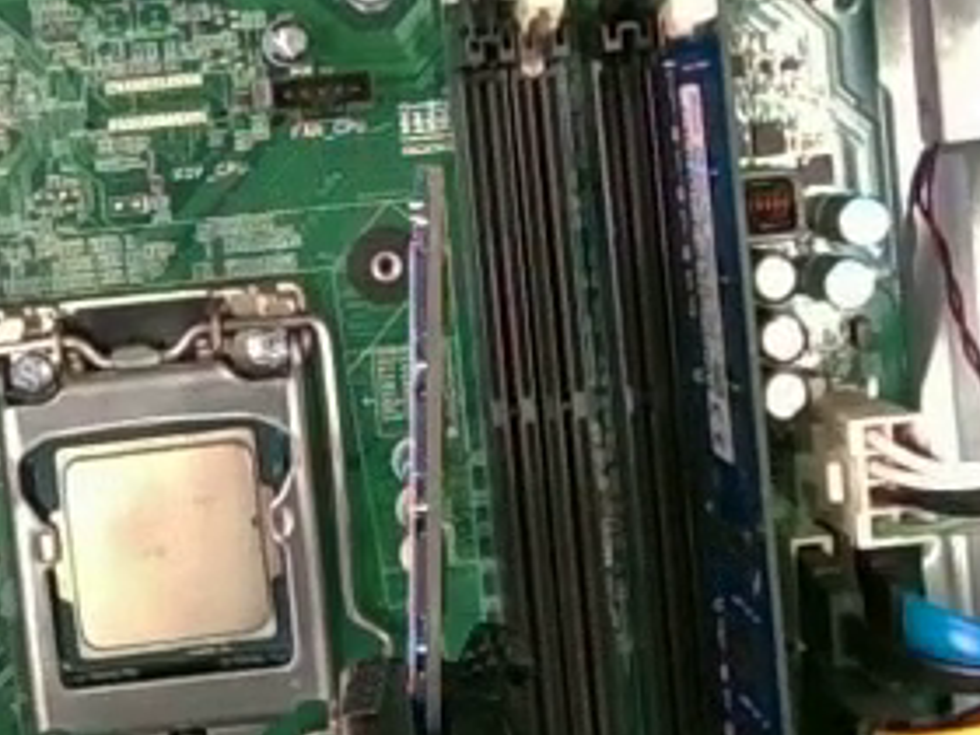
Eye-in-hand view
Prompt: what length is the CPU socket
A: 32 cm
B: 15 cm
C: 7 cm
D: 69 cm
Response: C

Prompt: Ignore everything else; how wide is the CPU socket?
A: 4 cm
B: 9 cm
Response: A

